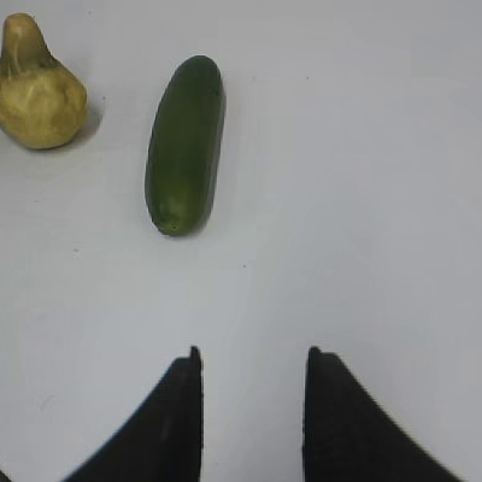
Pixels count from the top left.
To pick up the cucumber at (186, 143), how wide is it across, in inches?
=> roughly 2.1 in
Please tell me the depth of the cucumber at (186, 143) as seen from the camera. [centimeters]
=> roughly 41.7 cm
